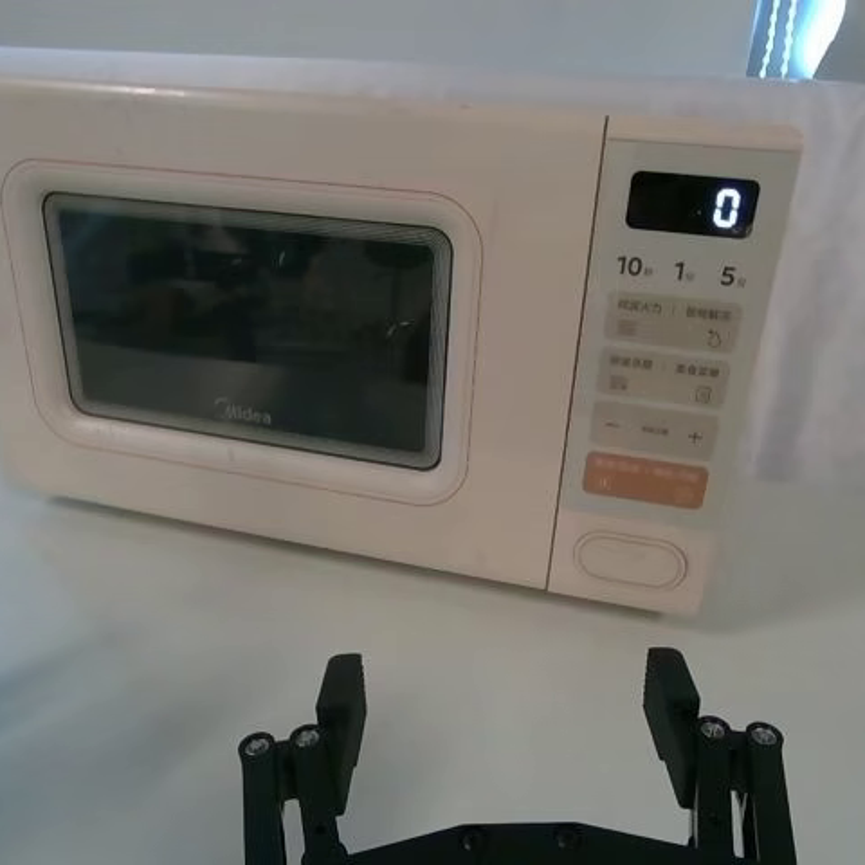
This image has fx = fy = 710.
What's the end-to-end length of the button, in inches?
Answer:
Somewhere around 2.2 in.
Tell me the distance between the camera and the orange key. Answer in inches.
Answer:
Around 13.6 in.
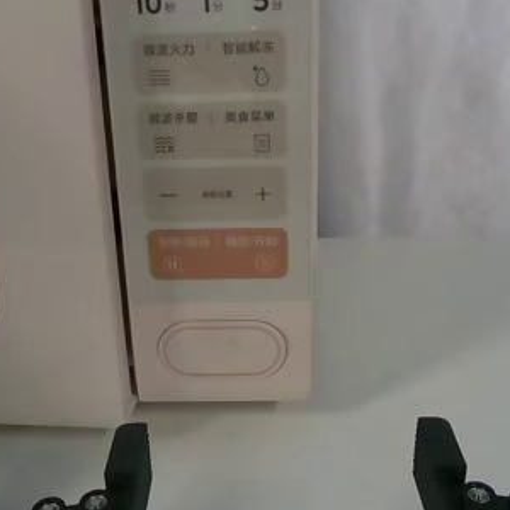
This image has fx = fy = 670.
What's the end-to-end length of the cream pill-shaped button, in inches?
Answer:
Somewhere around 2.2 in.
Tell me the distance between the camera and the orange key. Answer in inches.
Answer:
Around 11.0 in.
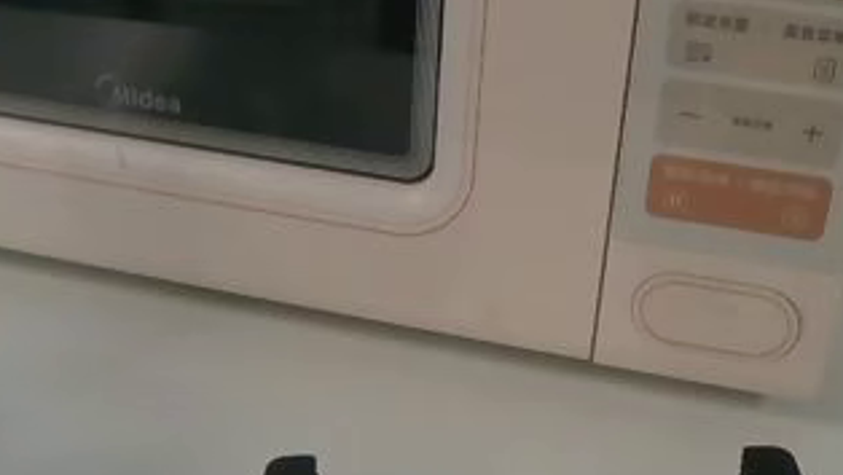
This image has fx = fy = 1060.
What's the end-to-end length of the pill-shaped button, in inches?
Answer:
Somewhere around 2.2 in.
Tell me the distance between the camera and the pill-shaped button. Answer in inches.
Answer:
Around 14.3 in.
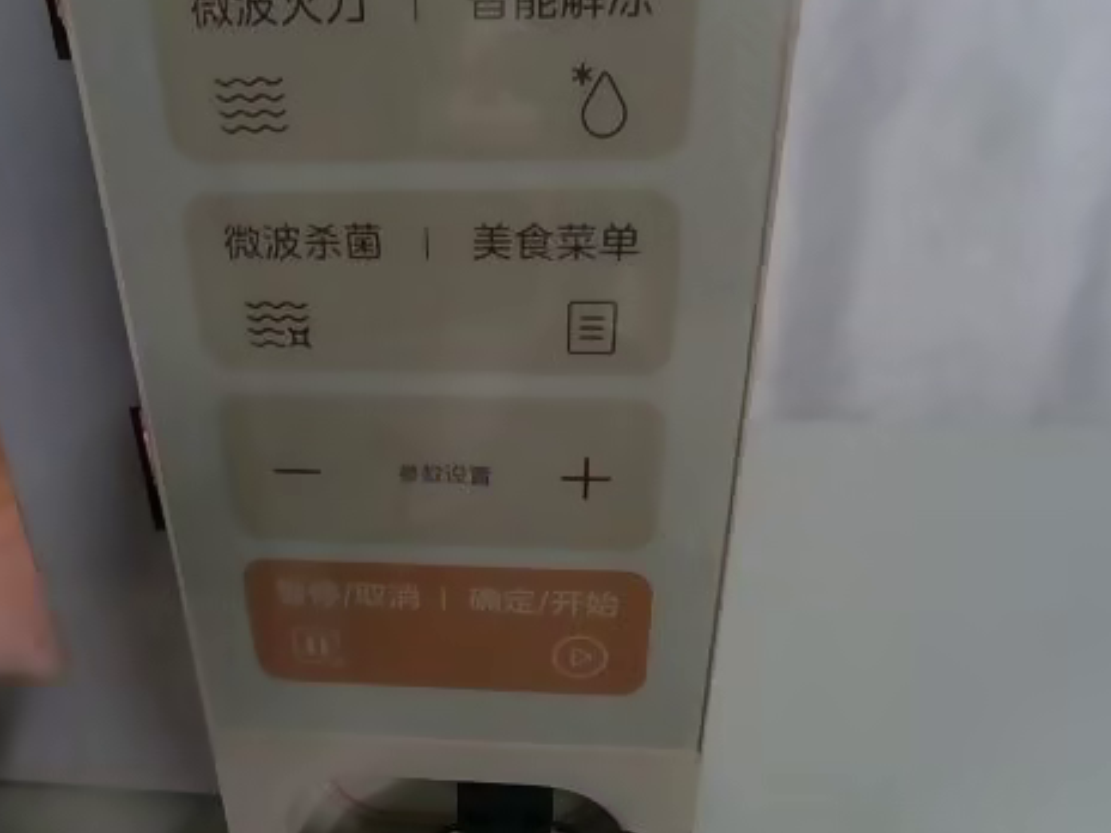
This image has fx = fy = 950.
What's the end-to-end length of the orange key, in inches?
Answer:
Somewhere around 2.3 in.
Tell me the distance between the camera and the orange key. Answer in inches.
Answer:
Around 5.4 in.
